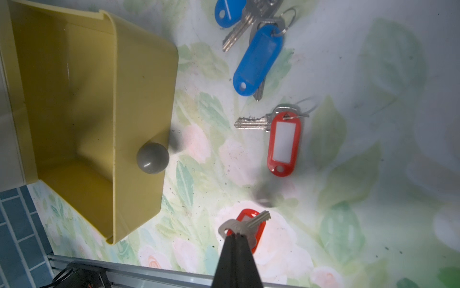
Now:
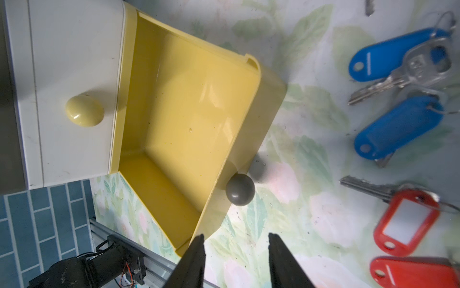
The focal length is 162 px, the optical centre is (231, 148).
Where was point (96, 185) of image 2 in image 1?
[44, 214]
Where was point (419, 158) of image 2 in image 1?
[280, 83]
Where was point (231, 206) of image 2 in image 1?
[164, 184]
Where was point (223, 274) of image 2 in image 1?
[174, 255]
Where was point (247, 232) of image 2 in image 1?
[182, 204]
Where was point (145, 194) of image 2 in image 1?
[73, 196]
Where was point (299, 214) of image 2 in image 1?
[215, 169]
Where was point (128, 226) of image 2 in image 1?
[84, 245]
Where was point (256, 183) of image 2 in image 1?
[177, 152]
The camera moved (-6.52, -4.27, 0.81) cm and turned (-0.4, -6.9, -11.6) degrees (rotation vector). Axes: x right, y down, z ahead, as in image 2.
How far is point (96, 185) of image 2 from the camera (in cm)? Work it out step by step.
Same point in image 1: (44, 214)
Lens distortion: small, but non-square pixels can throw off triangulation
Depth by eye ~ 51.4 cm
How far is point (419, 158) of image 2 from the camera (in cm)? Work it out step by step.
Same point in image 1: (280, 83)
Lens distortion: small
Corrected for the turn = (280, 83) rotated by (0.4, 6.9, 11.6) degrees = (315, 92)
Disparity in x = 315 - 419 = -104 px
Pixels from centre = 315 - 231 = 84 px
Depth = (focal length * move right - pixels from centre * move ahead) / disparity = (162 * (-6.52) - 84 * 0.81) / (-104) = (-1056.24 - 68.04) / (-104) = -1124.28 / (-104) = 10.8 cm
